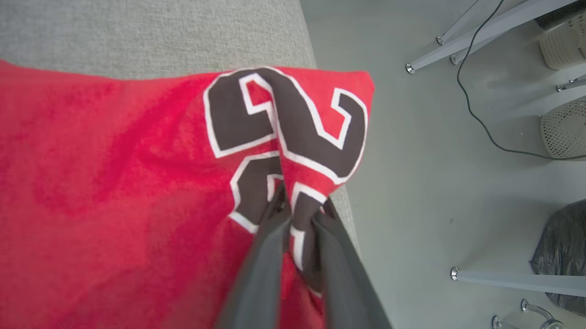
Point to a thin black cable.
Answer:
(469, 106)

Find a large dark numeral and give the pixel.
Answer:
(297, 124)

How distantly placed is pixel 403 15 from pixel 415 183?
78.2 centimetres

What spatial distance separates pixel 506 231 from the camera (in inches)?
40.24

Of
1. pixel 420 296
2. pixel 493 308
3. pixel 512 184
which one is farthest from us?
pixel 512 184

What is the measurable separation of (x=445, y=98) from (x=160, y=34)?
3.987 ft

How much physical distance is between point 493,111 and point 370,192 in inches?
37.38

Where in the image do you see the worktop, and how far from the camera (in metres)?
(160,31), 0.137 metres

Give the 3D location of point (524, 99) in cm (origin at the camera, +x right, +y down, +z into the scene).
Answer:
(136.8, -37.9, 125.1)

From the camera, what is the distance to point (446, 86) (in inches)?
41.15

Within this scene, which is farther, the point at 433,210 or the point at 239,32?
the point at 433,210

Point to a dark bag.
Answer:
(561, 252)

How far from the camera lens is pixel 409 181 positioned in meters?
0.85

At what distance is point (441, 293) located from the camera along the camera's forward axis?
82.8cm

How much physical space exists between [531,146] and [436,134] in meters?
0.76

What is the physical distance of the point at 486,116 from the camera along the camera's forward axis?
3.663ft

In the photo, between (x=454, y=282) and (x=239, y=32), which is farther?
(x=454, y=282)

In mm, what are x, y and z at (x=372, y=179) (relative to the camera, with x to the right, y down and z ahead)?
(286, 54, 790)

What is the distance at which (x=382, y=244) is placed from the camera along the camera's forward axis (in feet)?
2.50

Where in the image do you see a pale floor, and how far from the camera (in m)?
[411,183], 0.858 m

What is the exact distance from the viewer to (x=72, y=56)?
0.11 metres

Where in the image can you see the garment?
[115, 183]

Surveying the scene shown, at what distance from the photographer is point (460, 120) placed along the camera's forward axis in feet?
3.38
